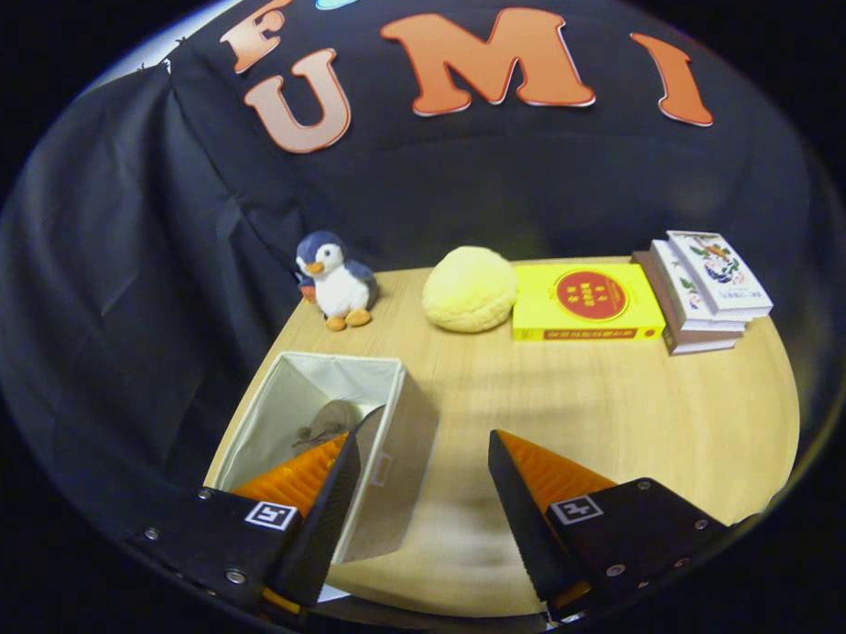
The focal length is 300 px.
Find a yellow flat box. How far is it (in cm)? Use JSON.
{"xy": [587, 303], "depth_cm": 47.5}
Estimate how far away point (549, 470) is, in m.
0.097
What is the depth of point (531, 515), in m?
0.072
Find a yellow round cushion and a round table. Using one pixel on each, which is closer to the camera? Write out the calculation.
Yellow round cushion: pixel (470, 289), depth ~ 47.8 cm
Round table: pixel (634, 405), depth ~ 34.7 cm
Comparison: 34.7 < 47.8
Closer: round table
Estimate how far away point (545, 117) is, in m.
0.423
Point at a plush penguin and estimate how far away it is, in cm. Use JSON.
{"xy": [334, 282], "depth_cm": 59.5}
